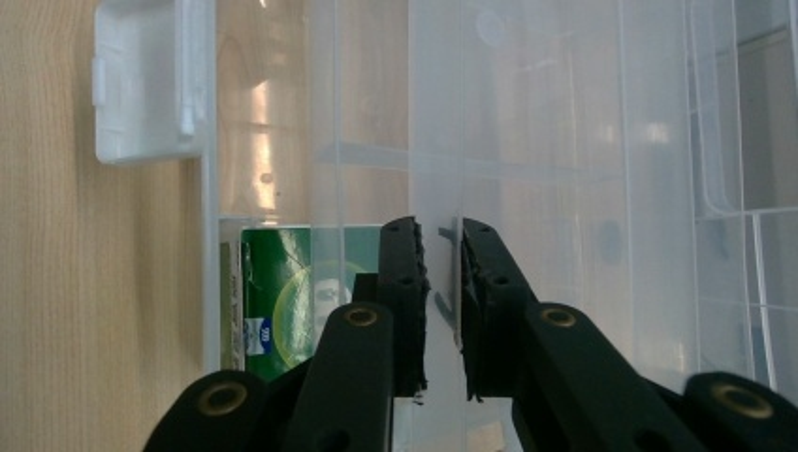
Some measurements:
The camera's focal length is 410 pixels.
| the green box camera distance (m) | 0.174 |
